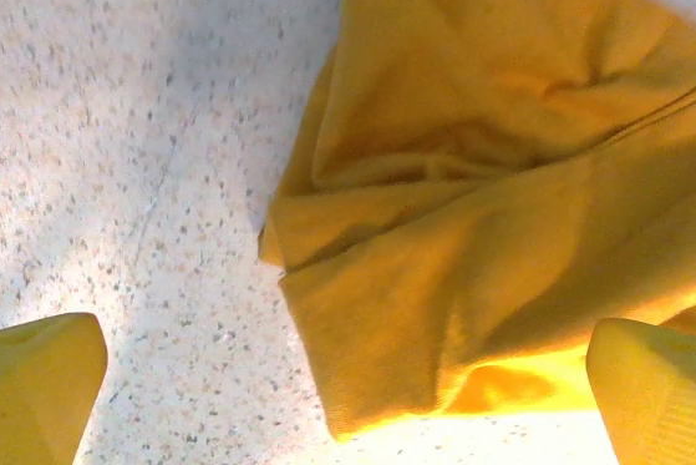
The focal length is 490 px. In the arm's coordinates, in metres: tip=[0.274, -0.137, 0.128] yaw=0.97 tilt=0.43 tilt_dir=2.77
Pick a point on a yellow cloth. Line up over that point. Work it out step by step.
Yellow cloth: pixel (509, 177)
Going straight down, the gripper lands at: (369, 246)
Gap right in the image ~ 0.051 m
Gap up in the image ~ 0.024 m
Image right, in the arm's axes = (cos(yaw), sin(yaw)) = (cos(0.97), sin(0.97)) = (0.565, 0.825)
Image up, in the arm's axes = (-sin(yaw), cos(yaw)) = (-0.825, 0.565)
Move = gap right * image right + gap up * image up = 0.051 * (0.565, 0.825) + 0.024 * (-0.825, 0.565) = (0.009, 0.056) m
Target = tip + move = (0.274, -0.137) + (0.009, 0.056) = (0.283, -0.081) m
Distance to move = sqrt(0.009**2 + 0.056**2) = 0.057 m
Lined up before moving (within 0.02 m)? 0.057 >= 0.02, so no
